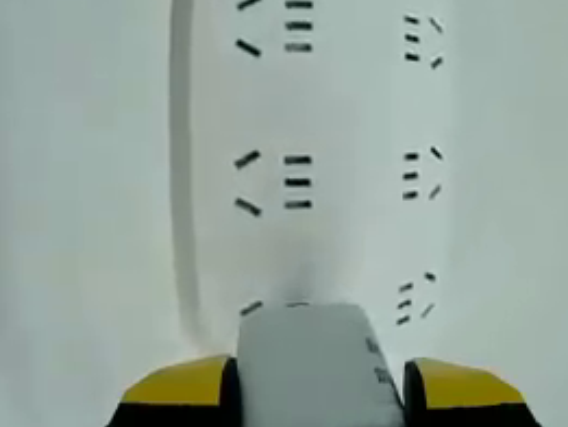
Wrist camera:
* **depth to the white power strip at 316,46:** 12.9 cm
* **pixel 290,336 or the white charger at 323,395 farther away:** Pixel 290,336
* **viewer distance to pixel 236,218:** 13.5 cm
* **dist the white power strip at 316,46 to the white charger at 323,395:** 9.5 cm
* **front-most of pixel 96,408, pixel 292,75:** Pixel 292,75
